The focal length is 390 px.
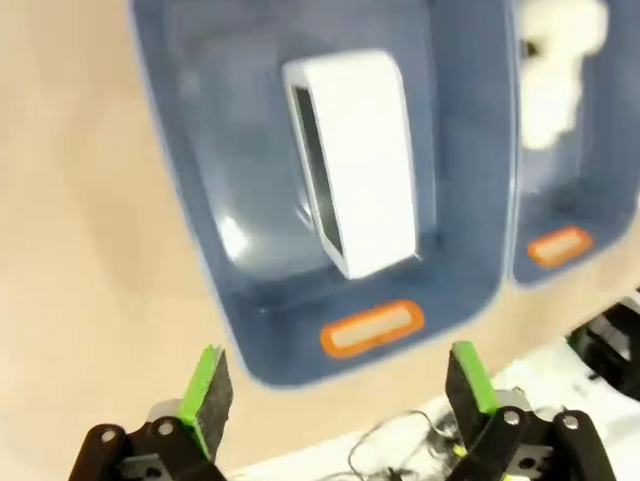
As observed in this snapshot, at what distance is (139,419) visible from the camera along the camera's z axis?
35.4 cm

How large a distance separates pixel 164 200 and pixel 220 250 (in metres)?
0.063

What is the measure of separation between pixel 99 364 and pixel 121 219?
0.146 metres

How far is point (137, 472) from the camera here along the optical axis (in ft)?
0.285

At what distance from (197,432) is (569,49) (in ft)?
1.127

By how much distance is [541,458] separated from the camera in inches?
3.41

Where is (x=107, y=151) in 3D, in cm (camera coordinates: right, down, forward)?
(-15.5, -6.6, 25.3)

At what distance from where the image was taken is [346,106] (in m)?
0.210

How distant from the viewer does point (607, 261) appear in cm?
54.6

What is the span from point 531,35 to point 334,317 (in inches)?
10.67

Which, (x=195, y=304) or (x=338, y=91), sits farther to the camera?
(x=195, y=304)

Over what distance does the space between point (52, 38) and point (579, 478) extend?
349 millimetres

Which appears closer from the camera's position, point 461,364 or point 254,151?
point 461,364

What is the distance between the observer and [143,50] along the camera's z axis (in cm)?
16.0

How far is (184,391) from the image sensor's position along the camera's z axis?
0.360 meters

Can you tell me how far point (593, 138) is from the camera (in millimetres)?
346

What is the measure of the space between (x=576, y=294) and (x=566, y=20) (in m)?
0.472

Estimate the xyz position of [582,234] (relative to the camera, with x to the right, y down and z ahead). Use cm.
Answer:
(26.6, -0.9, 33.6)

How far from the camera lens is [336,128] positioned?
21.4cm

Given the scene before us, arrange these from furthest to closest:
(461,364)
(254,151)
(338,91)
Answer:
(254,151) → (338,91) → (461,364)

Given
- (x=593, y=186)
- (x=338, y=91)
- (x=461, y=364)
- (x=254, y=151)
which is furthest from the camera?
(x=593, y=186)

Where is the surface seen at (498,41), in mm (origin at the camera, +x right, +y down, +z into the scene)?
(109, -124, 204)
